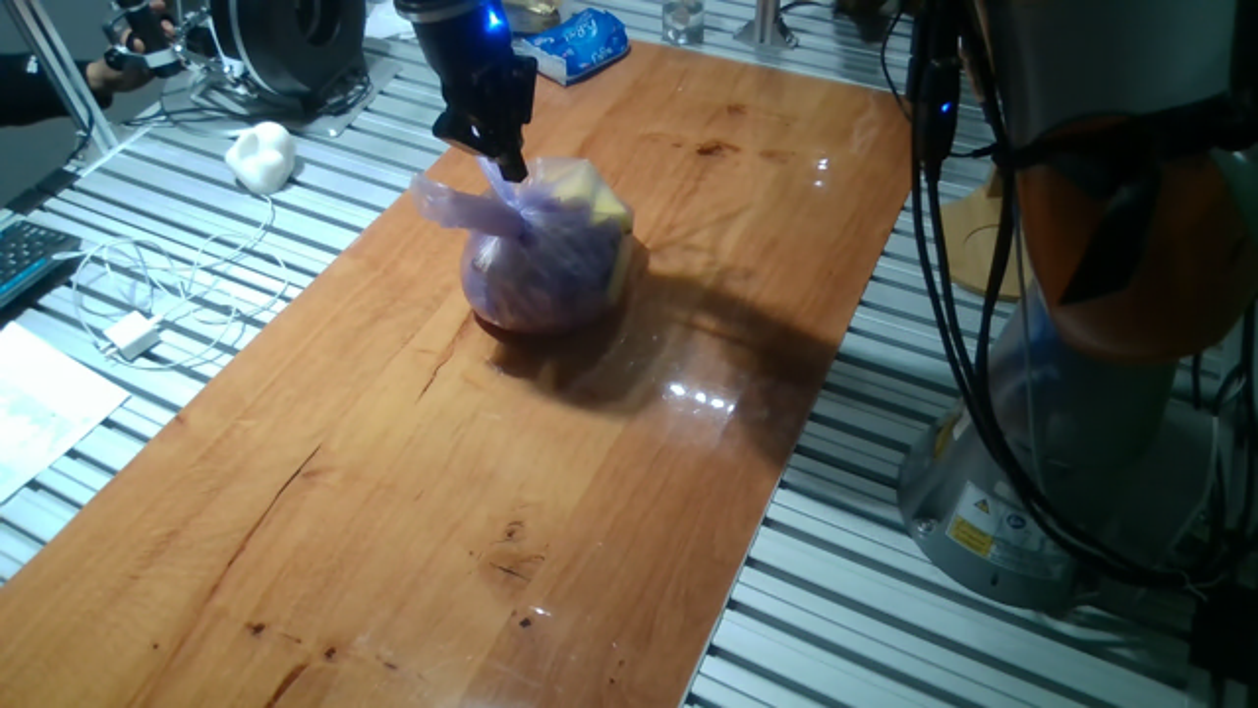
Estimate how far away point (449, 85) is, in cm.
74.6
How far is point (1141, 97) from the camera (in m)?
0.462
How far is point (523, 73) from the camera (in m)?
0.811
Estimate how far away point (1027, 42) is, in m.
0.487
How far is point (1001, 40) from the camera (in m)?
0.503
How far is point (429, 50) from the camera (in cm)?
73.0
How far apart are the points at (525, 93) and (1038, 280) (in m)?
0.478
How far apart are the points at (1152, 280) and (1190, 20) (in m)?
0.130
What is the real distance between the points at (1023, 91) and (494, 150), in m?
0.447
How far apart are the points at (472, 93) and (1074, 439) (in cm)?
54.1
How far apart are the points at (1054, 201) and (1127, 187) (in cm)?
3.7
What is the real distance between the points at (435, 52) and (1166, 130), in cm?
52.2
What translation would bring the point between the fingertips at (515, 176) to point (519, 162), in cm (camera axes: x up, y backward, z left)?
1.0, 1.2, -0.5
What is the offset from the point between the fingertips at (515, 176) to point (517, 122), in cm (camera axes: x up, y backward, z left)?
4.1, 3.5, -0.6
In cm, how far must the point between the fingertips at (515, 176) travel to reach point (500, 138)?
5.6
